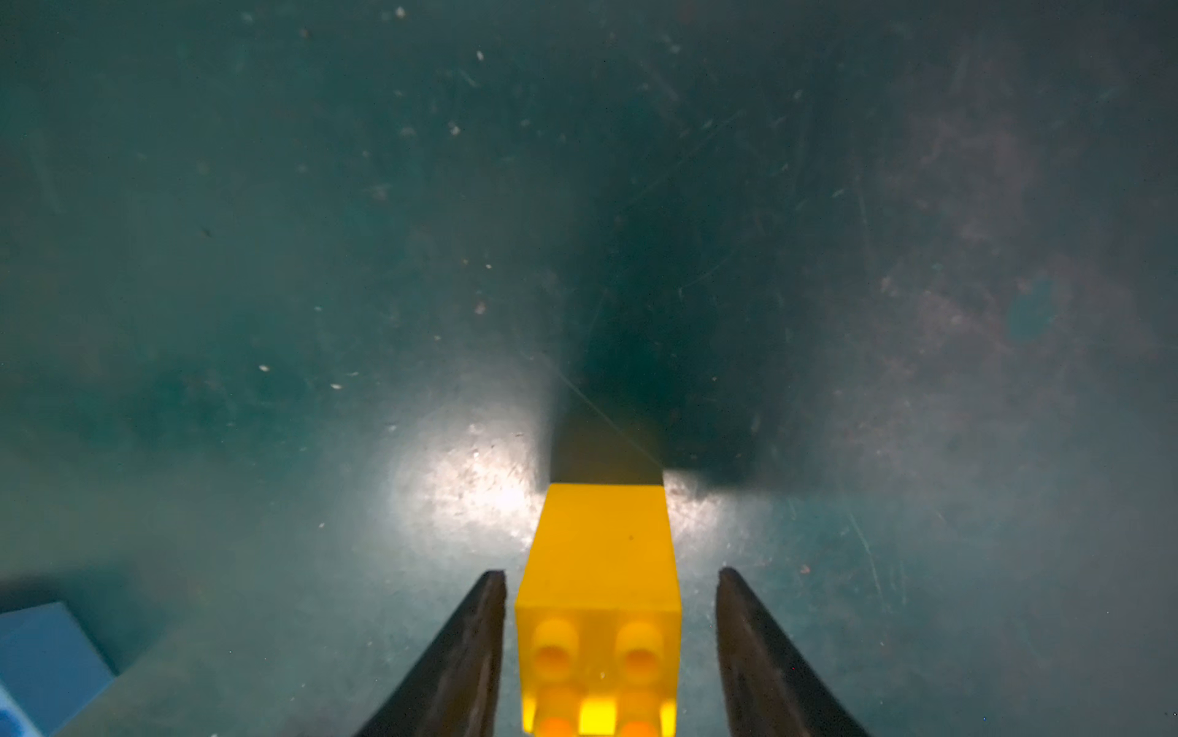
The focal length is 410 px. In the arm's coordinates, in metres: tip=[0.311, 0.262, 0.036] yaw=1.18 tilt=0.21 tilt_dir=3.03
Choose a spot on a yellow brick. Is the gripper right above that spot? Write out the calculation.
Yellow brick: at (603, 543)
Spot straight below the gripper: (597, 599)
Error right in the picture ~ 0.001 m
Error up in the picture ~ 0.013 m
Picture right, in the arm's axes = (cos(yaw), sin(yaw)) = (cos(1.18), sin(1.18)) = (0.381, 0.925)
Picture up, in the arm's axes = (-sin(yaw), cos(yaw)) = (-0.925, 0.381)
Move = error right * picture right + error up * picture up = 0.001 * (0.381, 0.925) + 0.013 * (-0.925, 0.381) = (-0.012, 0.006) m
New position = tip + move = (0.311, 0.262) + (-0.012, 0.006) = (0.299, 0.268) m
Distance to move = sqrt((-0.012)**2 + 0.006**2) = 0.013 m
Lined up (within 0.02 m)? 0.013 < 0.02, so yes
